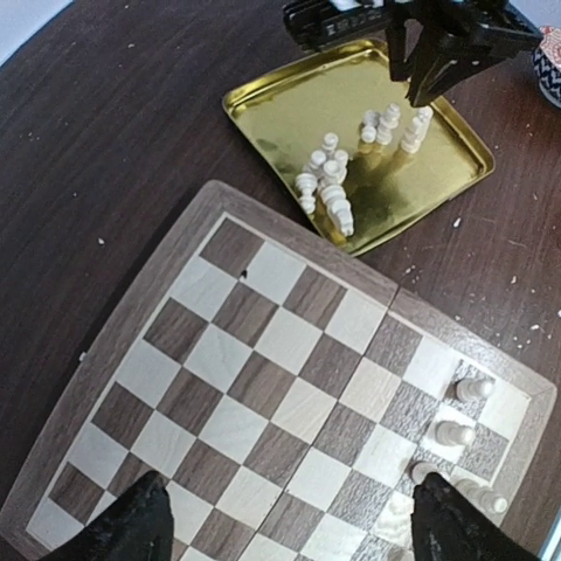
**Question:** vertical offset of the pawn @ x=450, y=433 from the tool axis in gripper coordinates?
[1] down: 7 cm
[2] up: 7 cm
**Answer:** 1

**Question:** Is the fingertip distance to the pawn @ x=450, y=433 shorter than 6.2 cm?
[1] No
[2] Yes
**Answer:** 1

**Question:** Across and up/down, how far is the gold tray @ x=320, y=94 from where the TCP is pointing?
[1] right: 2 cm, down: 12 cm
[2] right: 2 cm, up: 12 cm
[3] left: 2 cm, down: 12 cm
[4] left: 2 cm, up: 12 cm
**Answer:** 2

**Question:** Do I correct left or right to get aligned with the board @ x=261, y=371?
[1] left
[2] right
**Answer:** 1

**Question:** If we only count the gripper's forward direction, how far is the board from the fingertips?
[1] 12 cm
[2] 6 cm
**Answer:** 1

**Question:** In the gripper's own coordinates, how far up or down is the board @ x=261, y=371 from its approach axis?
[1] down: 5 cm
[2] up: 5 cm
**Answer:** 1

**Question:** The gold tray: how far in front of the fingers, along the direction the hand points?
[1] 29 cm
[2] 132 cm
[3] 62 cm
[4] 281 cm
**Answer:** 1

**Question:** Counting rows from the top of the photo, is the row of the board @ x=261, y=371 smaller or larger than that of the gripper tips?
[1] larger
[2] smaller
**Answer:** 2

